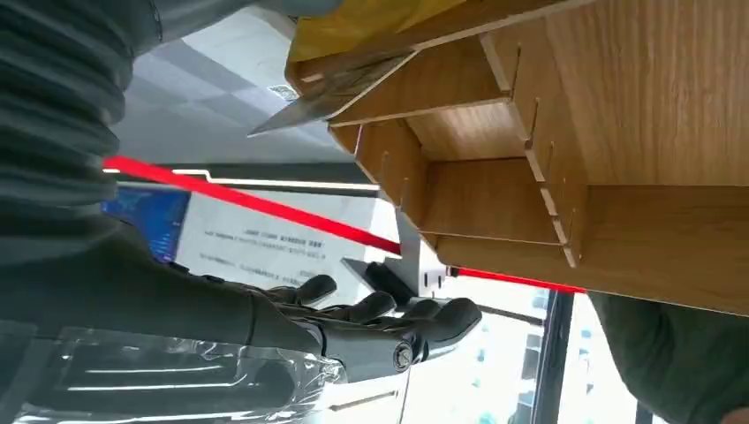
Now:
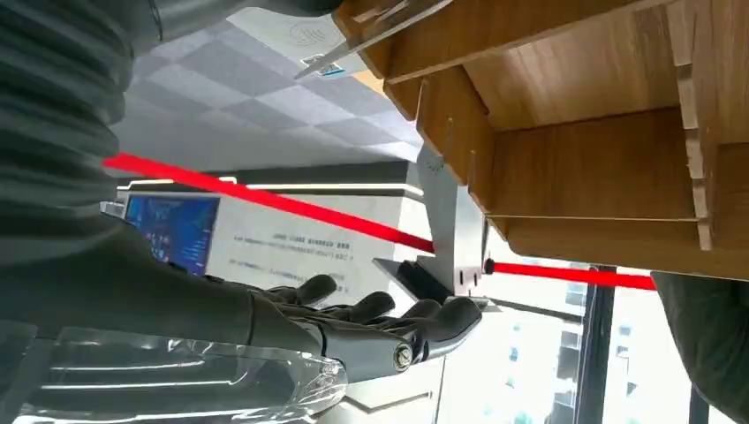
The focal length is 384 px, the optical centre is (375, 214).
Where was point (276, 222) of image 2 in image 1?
[248, 218]
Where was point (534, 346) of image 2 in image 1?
[501, 348]
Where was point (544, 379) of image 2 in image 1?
[509, 380]
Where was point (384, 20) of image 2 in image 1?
[328, 82]
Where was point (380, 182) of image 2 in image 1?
[353, 182]
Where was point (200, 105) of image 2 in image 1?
[174, 97]
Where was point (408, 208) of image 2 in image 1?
[380, 210]
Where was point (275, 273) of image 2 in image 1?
[245, 269]
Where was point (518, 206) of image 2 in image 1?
[442, 225]
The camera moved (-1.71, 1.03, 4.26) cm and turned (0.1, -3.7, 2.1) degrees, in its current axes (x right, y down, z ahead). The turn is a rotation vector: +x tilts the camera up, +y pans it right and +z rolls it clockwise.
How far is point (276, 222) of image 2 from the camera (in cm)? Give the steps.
In image 1: (248, 218)
Lens distortion: small
With the camera's turn undone = (248, 218) rotated by (-0.1, 3.7, -2.1) degrees = (275, 223)
Disparity in x = 275 - 276 = -1 px, too small to triangulate
Estimated depth ≈ 425.0 cm
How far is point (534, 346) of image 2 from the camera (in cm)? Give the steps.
In image 1: (501, 348)
Lens distortion: small
With the camera's turn undone = (501, 348) rotated by (-0.1, 3.7, -2.1) degrees = (534, 347)
Disparity in y = 347 - 346 = 1 px, too small to triangulate
Estimated depth ≈ 323.4 cm
